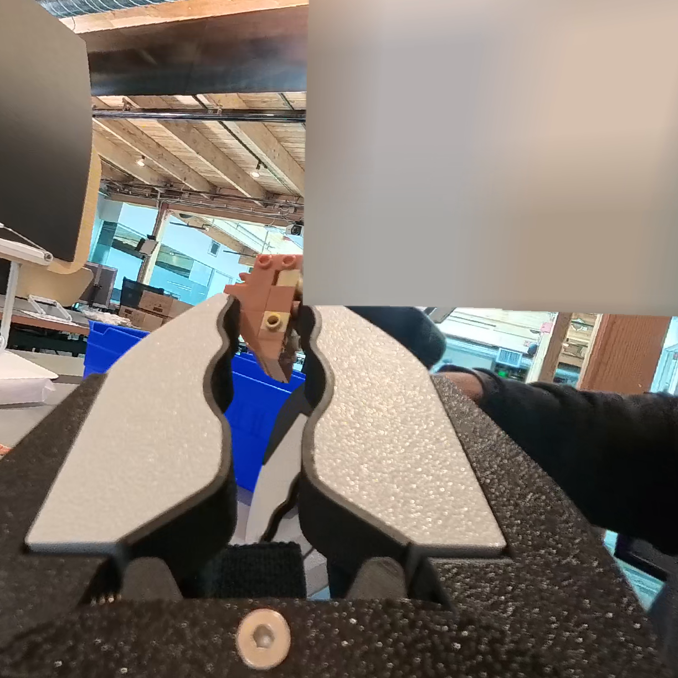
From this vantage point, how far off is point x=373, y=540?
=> The depth is 67 mm.
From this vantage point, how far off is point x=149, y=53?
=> The depth is 2957 mm.
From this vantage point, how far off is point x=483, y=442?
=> The depth is 84 mm.
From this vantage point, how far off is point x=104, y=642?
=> The depth is 45 mm.
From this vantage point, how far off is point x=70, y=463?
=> The depth is 67 mm.
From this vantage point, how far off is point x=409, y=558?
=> The depth is 65 mm.
